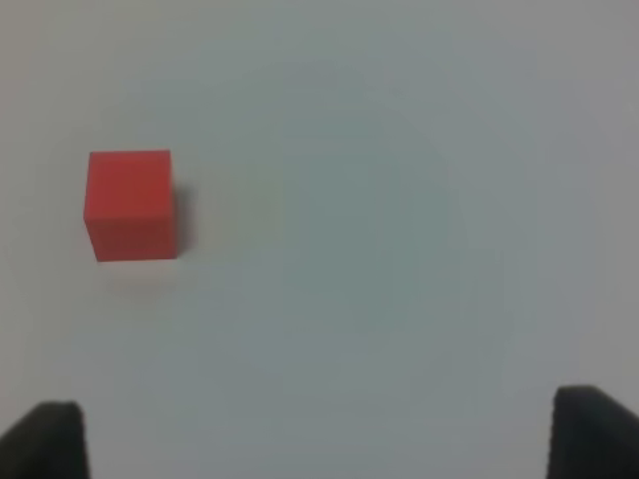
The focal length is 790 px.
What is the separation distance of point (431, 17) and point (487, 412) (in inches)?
10.71

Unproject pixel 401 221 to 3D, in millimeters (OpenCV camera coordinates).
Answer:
(43, -9, 424)

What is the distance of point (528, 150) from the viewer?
0.457 metres

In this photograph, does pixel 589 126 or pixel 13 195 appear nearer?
pixel 13 195

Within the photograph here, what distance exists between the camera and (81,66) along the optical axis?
48.4cm

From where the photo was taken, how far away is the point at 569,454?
11.3 cm

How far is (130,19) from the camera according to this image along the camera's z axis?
51.1cm

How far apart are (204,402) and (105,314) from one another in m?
0.069

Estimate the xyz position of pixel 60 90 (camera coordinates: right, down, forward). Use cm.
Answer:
(-15.5, -8.9, 47.2)

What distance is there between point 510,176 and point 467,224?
43mm

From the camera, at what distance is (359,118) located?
1.534 feet

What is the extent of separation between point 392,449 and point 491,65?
257 mm

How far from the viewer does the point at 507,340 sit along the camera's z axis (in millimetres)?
385

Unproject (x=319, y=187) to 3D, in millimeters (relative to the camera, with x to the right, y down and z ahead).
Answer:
(0, -29, 436)

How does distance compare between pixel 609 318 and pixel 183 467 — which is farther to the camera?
pixel 609 318

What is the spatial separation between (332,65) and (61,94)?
0.541ft

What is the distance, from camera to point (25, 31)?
0.501 m

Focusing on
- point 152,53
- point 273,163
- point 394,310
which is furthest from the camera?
point 152,53

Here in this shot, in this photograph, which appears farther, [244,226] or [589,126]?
[589,126]

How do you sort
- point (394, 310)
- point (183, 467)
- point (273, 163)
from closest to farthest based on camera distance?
point (183, 467), point (394, 310), point (273, 163)

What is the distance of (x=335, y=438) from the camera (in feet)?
1.157

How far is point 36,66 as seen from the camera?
1.582ft

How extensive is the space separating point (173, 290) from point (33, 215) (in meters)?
0.091
